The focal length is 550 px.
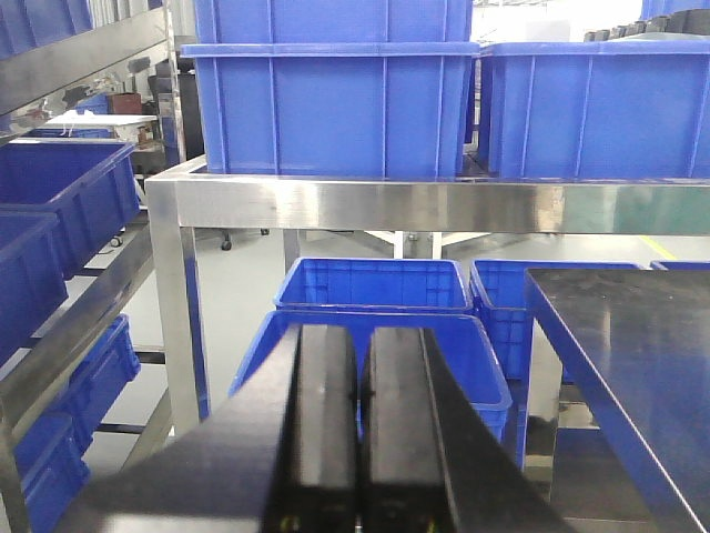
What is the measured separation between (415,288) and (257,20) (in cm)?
92.9

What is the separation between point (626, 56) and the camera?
0.637m

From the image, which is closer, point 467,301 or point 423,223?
point 423,223

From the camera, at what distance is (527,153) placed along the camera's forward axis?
0.676 metres

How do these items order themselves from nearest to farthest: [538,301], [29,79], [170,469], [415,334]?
1. [170,469]
2. [415,334]
3. [538,301]
4. [29,79]

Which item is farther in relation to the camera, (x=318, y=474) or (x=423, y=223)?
(x=423, y=223)

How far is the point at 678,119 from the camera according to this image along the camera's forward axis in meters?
0.650

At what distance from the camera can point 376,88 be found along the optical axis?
0.651 meters

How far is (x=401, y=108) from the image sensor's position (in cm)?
65.6

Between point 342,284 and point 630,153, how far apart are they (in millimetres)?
888

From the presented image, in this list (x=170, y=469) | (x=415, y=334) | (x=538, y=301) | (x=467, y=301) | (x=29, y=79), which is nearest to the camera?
(x=170, y=469)

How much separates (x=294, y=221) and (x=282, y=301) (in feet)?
1.902

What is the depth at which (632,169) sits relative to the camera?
2.201 feet

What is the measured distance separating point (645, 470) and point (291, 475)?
362 mm

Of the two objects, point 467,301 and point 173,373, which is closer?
point 173,373

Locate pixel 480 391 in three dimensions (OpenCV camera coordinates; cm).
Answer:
(23.4, 25.3, 92.9)

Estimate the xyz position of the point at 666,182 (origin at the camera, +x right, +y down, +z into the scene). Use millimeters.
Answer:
(370, -67, 631)

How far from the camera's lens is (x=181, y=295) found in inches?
26.96

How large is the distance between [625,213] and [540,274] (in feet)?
0.374

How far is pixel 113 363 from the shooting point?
4.478 feet

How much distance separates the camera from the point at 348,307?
1.125 meters

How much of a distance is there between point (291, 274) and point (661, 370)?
958mm

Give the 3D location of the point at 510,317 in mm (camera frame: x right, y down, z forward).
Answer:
(335, 149, 1090)
